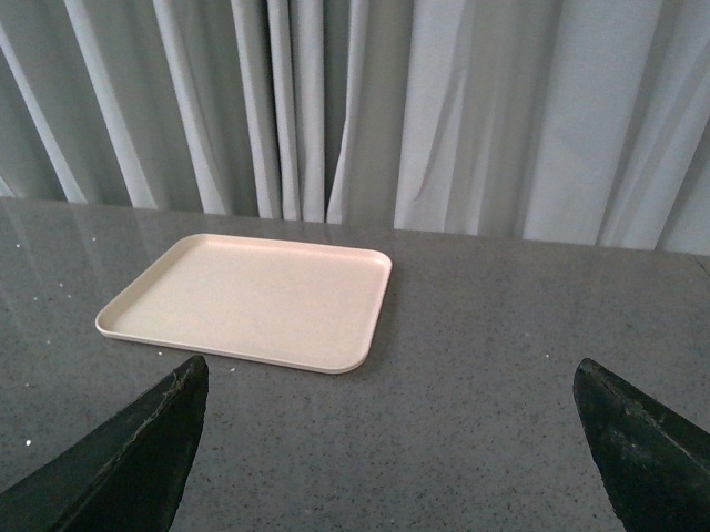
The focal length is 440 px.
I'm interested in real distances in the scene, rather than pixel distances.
Please compute the straight-line distance between the spot at pixel [140, 31] and the spot at pixel [551, 89]. Answer: The vector from the spot at pixel [140, 31] to the spot at pixel [551, 89] has a length of 56.4 cm.
Tell me how far it is between the spot at pixel [635, 320] and the spot at pixel [564, 338]. Answer: A string stretched from the spot at pixel [635, 320] to the spot at pixel [564, 338] would measure 9.6 cm.
Find the distance between the spot at pixel [226, 468] and the camera. Answer: The spot at pixel [226, 468] sits 34.3 cm from the camera.
If I'm looking through this camera, how far away is the spot at pixel [551, 89]? Answer: The image puts the spot at pixel [551, 89] at a depth of 53.2 cm.
Depth of the spot at pixel [140, 31] minus depth of the spot at pixel [564, 338]? Answer: From the camera, the spot at pixel [140, 31] is more distant than the spot at pixel [564, 338] by 15.1 cm.
Can you estimate how far the spot at pixel [295, 299] is from the spot at pixel [605, 452]? Answer: Going straight from the spot at pixel [605, 452] to the spot at pixel [295, 299] covers 45.6 cm.
In this picture, how far from the camera is the spot at pixel [635, 320]? Answer: From where the picture was taken, the spot at pixel [635, 320] is about 49.3 cm away.
